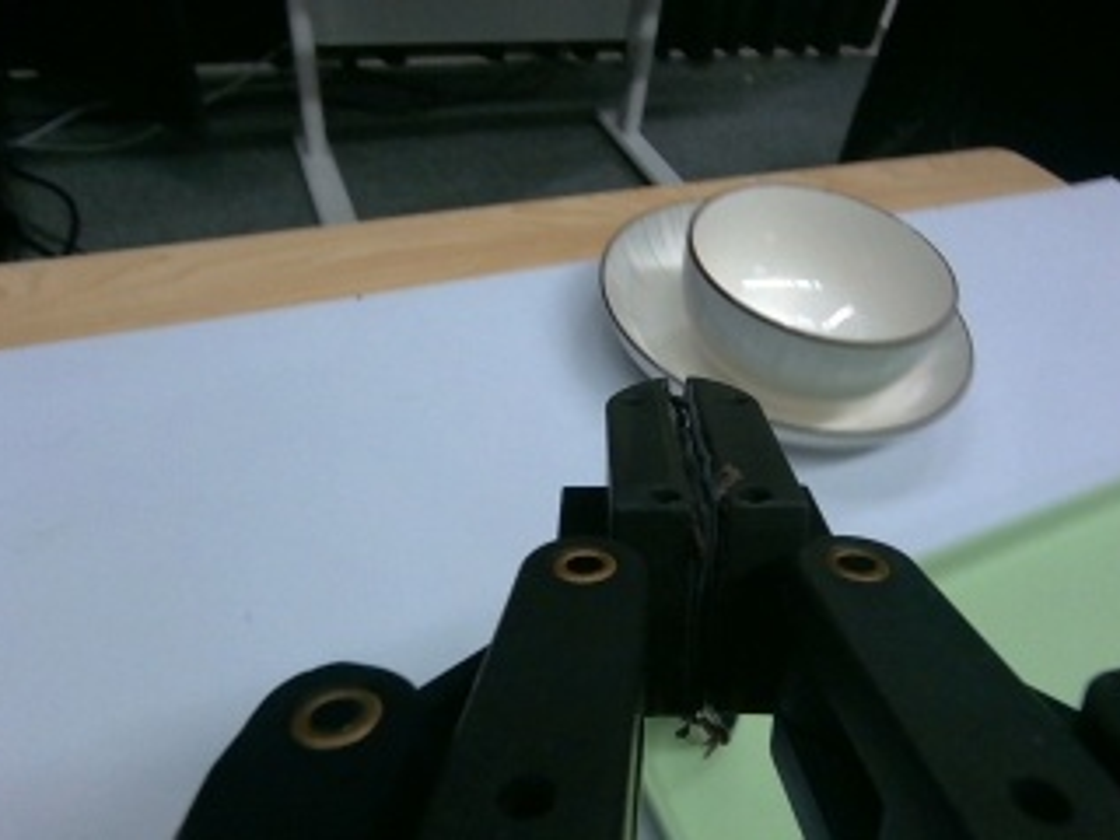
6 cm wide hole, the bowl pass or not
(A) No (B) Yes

A

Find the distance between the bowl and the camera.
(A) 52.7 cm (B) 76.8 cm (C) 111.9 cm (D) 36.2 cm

D

